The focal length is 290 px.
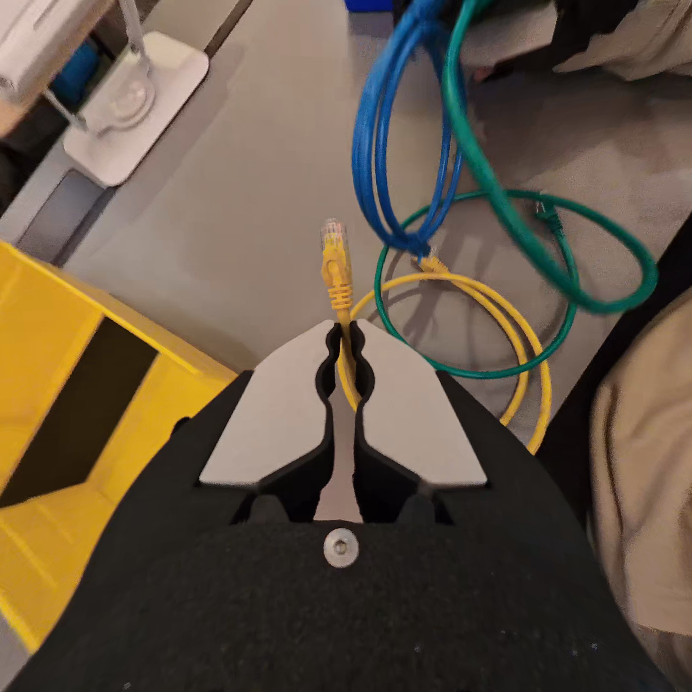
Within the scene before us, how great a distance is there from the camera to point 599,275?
0.243m

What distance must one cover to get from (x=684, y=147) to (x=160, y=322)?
53.3 centimetres

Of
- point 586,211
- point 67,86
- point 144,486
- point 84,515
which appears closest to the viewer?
point 144,486

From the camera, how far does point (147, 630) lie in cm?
4.0

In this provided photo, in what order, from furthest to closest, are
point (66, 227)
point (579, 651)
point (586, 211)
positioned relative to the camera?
point (66, 227) > point (586, 211) > point (579, 651)

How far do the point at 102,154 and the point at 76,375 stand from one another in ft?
1.169

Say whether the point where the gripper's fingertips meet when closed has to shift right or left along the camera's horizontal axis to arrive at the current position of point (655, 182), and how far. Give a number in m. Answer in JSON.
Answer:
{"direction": "right", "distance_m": 0.262}

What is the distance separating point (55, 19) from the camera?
267mm

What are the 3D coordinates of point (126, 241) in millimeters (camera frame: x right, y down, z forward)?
(-287, -137, 380)

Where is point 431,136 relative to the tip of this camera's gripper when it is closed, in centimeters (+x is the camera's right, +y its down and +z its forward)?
(9.1, -20.9, 16.0)

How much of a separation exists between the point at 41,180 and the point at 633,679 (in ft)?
2.347

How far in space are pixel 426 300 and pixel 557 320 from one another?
10.8 centimetres

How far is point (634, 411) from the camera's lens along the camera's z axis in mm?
248

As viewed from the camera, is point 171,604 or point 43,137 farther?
point 43,137

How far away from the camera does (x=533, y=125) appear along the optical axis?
0.916 ft

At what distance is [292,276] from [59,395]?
9.21 inches

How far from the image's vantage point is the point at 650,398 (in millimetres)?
245

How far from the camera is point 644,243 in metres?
0.239

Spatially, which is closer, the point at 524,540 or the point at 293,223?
the point at 524,540

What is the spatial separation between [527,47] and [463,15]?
111 mm

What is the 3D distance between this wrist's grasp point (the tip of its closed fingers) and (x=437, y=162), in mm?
253

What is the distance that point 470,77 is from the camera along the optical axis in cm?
30.6

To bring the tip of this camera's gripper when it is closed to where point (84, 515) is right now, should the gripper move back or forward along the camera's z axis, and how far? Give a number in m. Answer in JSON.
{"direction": "forward", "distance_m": 0.140}

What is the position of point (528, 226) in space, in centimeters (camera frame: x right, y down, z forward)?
(16.5, -10.9, 26.4)

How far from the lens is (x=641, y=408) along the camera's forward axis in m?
0.246

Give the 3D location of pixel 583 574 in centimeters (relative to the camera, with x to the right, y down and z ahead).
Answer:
(4.0, 3.9, 4.9)
